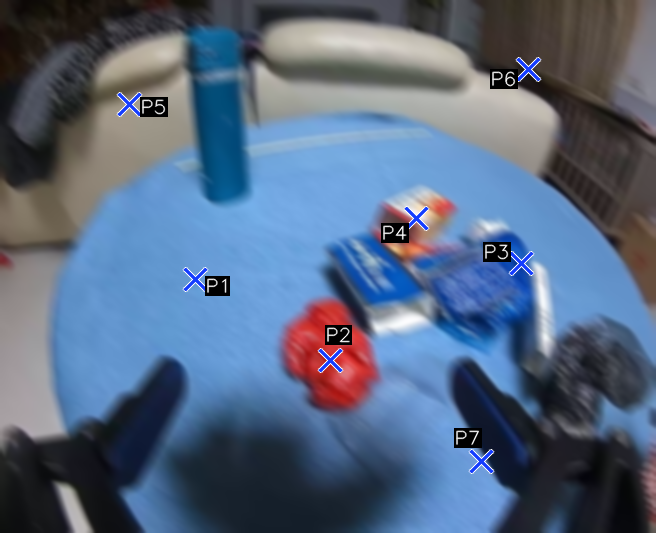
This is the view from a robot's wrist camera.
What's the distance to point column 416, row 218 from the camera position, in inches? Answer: Point column 416, row 218 sits about 12.0 inches away.
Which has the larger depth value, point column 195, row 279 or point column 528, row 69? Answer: Point column 528, row 69 is further away.
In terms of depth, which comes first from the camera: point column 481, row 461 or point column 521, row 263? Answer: The closer one is point column 481, row 461.
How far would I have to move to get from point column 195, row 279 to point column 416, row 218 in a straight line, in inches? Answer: ~8.9 inches
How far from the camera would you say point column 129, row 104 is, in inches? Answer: I'd say 24.9 inches.
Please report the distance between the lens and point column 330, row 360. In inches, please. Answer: The camera is 7.5 inches from point column 330, row 360.
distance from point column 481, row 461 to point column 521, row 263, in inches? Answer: Straight line: 7.0 inches.
